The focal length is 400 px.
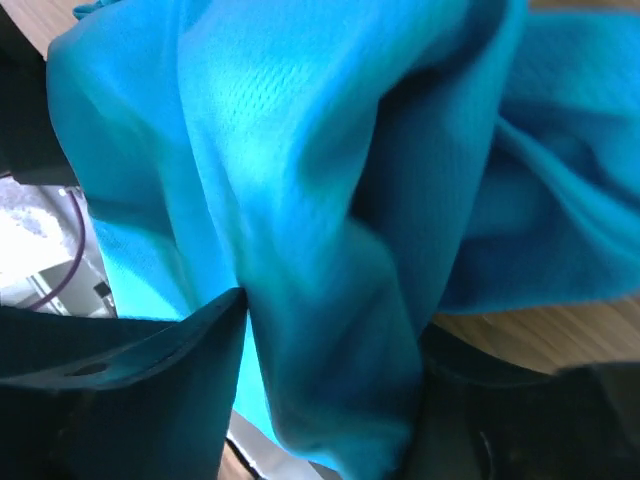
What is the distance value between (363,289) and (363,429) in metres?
0.040

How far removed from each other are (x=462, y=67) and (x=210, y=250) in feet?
0.352

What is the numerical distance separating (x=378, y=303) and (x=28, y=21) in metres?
0.319

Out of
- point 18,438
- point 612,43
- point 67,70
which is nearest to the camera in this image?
point 18,438

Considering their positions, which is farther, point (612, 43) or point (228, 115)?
point (228, 115)

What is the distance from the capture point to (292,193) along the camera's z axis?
8.4 cm

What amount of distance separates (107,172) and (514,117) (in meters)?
0.150

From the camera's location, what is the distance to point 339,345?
0.099 m

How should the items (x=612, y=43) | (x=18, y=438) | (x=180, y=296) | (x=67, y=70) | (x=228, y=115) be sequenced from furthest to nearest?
(x=180, y=296) > (x=67, y=70) > (x=228, y=115) > (x=612, y=43) > (x=18, y=438)

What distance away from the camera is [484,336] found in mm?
125

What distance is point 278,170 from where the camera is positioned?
0.084 m

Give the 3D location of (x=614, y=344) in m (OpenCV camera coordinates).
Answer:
(0.071, 0.025, 0.095)

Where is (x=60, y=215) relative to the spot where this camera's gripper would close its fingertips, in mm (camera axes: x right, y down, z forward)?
(-439, -66, 516)

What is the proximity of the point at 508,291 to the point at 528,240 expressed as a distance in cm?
1.7

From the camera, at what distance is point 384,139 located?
9.0 centimetres

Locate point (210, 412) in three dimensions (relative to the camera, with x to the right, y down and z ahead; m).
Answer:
(-0.030, 0.045, 0.105)

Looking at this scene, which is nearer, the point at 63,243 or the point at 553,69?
the point at 553,69

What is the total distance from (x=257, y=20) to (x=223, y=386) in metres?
0.097

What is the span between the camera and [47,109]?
0.501 ft

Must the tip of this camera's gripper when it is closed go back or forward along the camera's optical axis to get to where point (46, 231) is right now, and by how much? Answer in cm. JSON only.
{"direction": "forward", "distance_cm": 51.2}

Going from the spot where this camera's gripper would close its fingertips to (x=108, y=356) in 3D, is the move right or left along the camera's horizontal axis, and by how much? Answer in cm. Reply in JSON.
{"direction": "left", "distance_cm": 4.1}

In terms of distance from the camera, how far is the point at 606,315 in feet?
0.305

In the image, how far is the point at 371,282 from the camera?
0.093 meters

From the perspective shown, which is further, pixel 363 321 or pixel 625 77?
pixel 363 321

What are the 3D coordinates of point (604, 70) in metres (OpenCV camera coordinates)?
(0.054, -0.033, 0.075)

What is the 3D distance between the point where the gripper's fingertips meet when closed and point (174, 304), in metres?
0.076

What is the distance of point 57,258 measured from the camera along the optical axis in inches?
27.45
